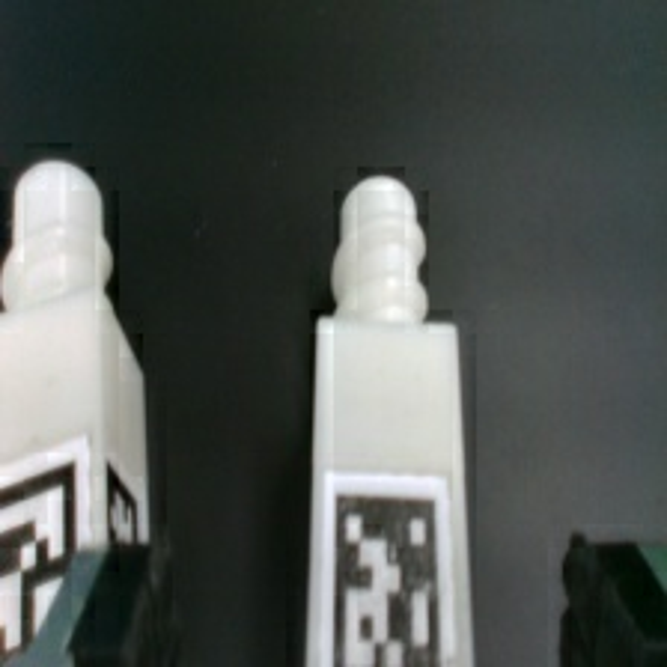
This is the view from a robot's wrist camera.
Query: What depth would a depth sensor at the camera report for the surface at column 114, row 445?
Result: 0.101 m.
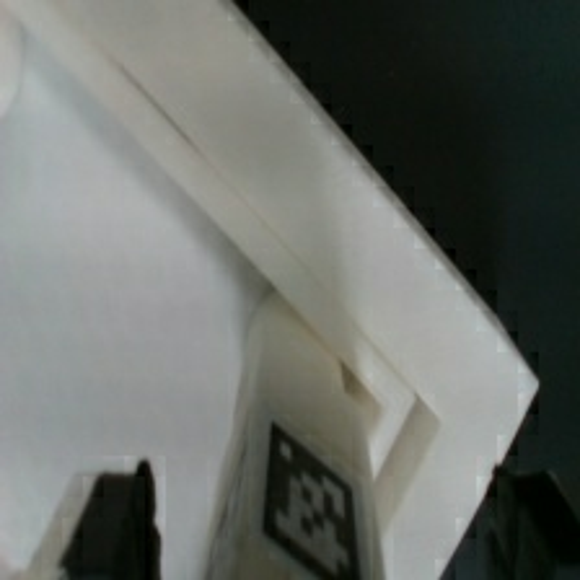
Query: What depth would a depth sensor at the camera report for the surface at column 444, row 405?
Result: 0.115 m.
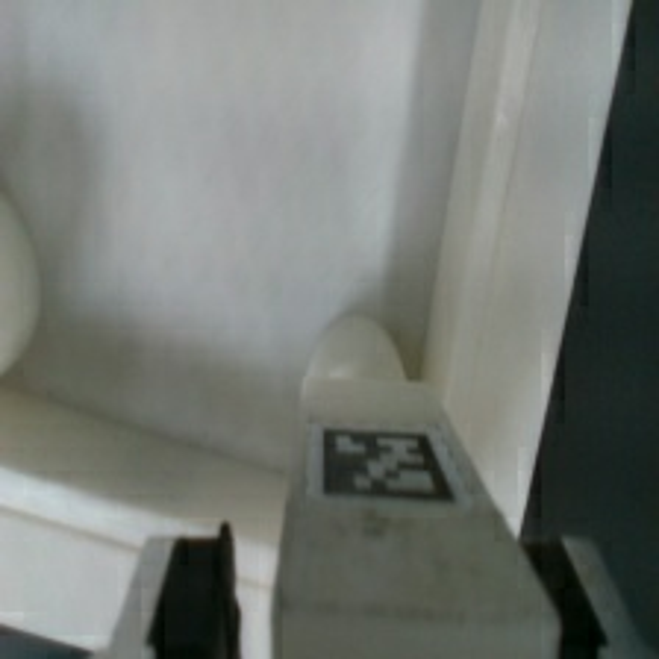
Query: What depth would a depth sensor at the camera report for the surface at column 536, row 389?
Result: 0.124 m.
